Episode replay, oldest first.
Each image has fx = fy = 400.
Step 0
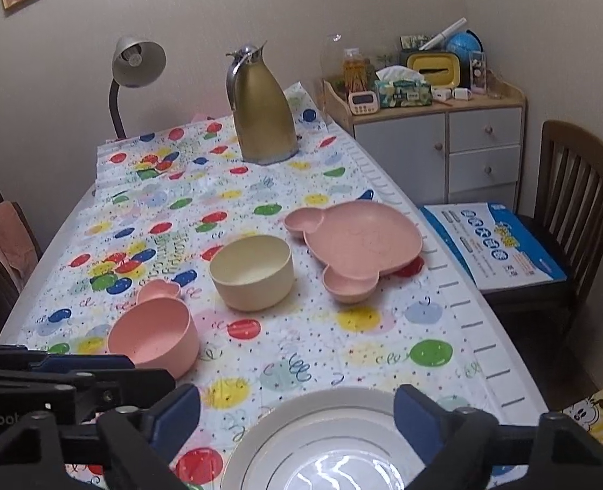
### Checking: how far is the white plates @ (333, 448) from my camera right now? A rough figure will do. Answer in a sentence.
It's about 319 millimeters away.

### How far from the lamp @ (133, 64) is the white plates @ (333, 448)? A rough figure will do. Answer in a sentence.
The distance is about 965 millimeters.

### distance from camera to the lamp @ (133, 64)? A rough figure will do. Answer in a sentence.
It's about 882 millimeters away.

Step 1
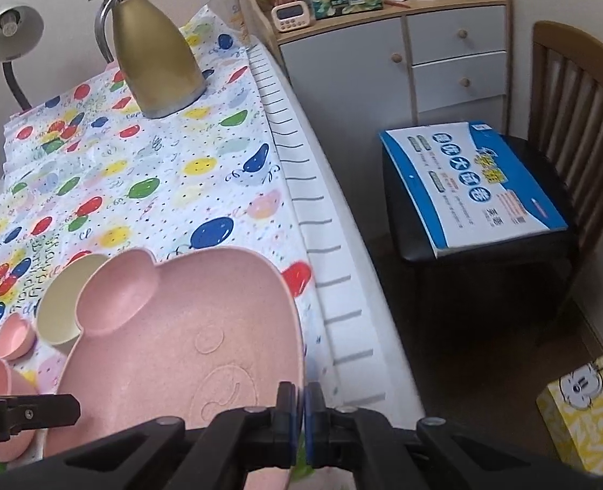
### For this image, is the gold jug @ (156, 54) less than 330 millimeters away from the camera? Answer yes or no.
no

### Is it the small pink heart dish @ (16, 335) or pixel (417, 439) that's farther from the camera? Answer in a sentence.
It's the small pink heart dish @ (16, 335).

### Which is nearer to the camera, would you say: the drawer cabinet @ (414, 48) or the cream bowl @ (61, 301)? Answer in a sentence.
That would be the cream bowl.

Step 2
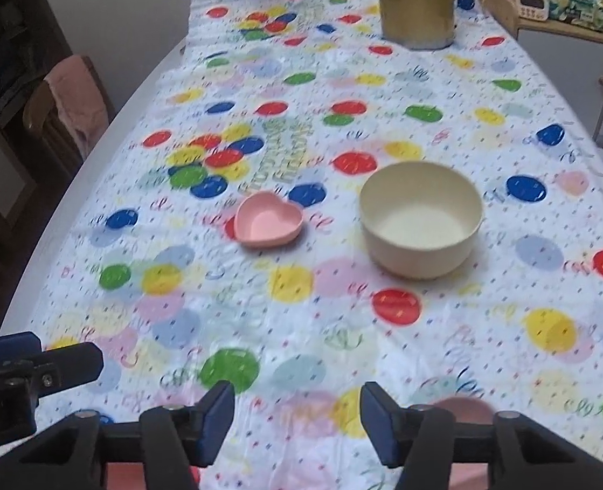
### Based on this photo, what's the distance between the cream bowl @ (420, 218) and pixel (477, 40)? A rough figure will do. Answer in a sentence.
I get 495 millimeters.

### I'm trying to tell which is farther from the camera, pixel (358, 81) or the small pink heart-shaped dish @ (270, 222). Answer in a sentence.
Pixel (358, 81) is the more distant one.

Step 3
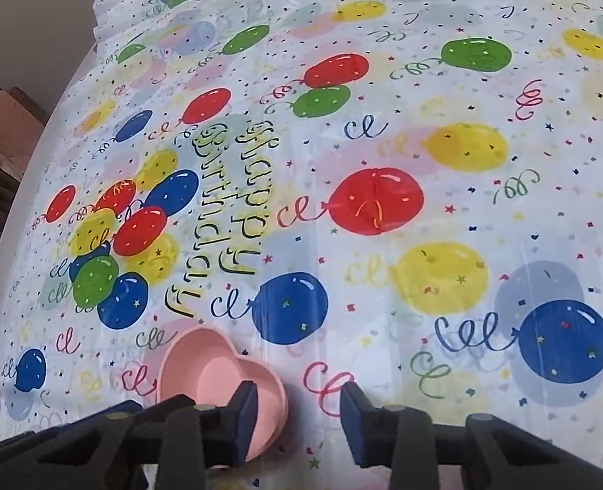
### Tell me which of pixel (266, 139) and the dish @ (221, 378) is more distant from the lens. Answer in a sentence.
The farther one is pixel (266, 139).

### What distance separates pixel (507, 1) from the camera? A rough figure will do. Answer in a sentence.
That's 257 millimeters.

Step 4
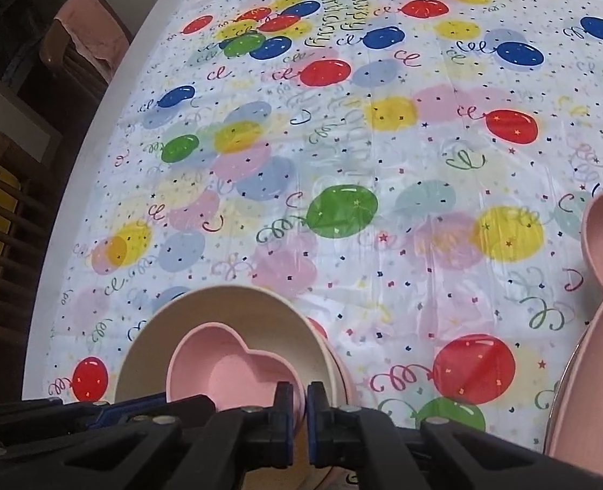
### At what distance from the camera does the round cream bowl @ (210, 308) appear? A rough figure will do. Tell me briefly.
About 172 millimeters from the camera.

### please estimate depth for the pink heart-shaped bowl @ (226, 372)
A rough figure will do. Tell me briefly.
About 173 millimeters.

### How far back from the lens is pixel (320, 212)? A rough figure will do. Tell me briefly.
Close to 289 millimeters.

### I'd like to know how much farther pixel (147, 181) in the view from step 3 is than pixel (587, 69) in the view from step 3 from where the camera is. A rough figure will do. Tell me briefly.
About 101 millimeters further away.

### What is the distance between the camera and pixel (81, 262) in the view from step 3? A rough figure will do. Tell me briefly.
Somewhere near 291 millimeters.

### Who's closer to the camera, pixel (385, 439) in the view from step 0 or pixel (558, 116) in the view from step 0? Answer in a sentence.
That would be pixel (385, 439) in the view from step 0.

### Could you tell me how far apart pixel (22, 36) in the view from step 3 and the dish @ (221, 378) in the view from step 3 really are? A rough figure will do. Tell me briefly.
1059 millimeters or so.

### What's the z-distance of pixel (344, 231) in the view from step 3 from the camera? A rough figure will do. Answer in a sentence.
Its depth is about 209 millimeters.

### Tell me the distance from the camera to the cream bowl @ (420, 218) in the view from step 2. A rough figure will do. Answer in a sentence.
It's about 384 millimeters away.

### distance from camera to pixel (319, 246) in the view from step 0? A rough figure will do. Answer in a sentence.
It's 591 millimeters away.

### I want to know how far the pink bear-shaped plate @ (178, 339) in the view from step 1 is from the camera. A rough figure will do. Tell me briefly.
Roughly 194 millimeters from the viewpoint.

